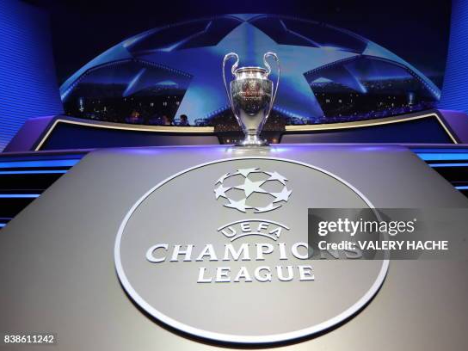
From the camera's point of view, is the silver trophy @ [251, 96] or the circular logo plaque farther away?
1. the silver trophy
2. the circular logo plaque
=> 1. the silver trophy
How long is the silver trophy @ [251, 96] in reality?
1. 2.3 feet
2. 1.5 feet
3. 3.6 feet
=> 1. 2.3 feet
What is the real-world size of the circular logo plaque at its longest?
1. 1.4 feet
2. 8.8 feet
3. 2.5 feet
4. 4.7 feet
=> 4. 4.7 feet
